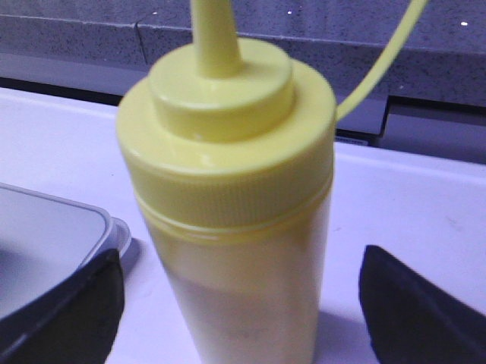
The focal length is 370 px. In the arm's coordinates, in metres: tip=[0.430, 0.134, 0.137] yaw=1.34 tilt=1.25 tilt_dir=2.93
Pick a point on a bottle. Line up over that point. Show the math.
Bottle: at (225, 130)
Where the gripper would land: (250, 275)
Gap right in the picture: about -0.001 m
Gap up in the picture: about 0.005 m
Picture right, in the arm's axes = (cos(yaw), sin(yaw)) = (cos(1.34), sin(1.34)) = (0.229, 0.973)
Picture up, in the arm's axes = (-sin(yaw), cos(yaw)) = (-0.973, 0.229)
Move = gap right * picture right + gap up * picture up = -0.001 * (0.229, 0.973) + 0.005 * (-0.973, 0.229) = (-0.005, 0.000) m
Goal = tip + move = (0.430, 0.134) + (-0.005, 0.000) = (0.425, 0.134) m
Length of the move = sqrt((-0.005)^2 + 0.000^2) = 0.005 m
Already lined up (within 0.02 m)? 0.005 < 0.02, so yes
